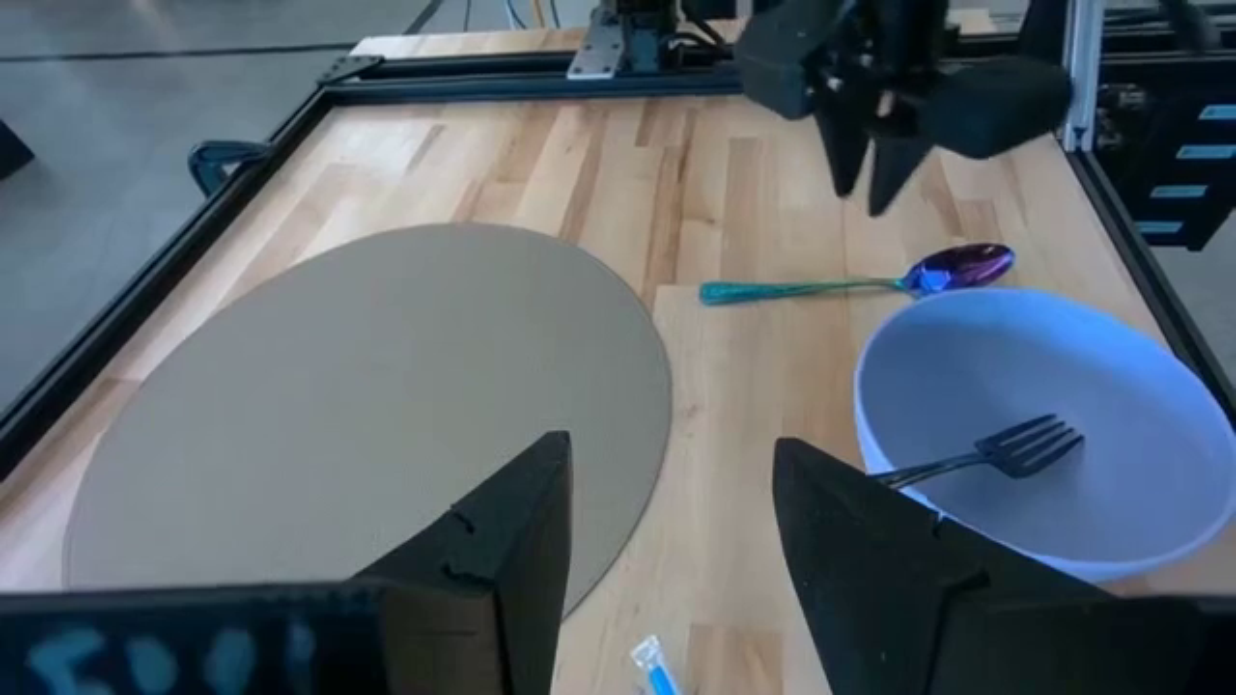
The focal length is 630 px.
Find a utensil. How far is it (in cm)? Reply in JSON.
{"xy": [962, 267], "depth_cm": 40.4}
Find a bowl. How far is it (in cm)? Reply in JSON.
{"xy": [989, 358], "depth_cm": 33.7}
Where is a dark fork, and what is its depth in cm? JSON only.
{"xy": [1032, 444], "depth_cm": 31.8}
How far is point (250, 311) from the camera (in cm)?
48.4
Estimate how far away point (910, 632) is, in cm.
6.6
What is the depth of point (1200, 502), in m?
0.25
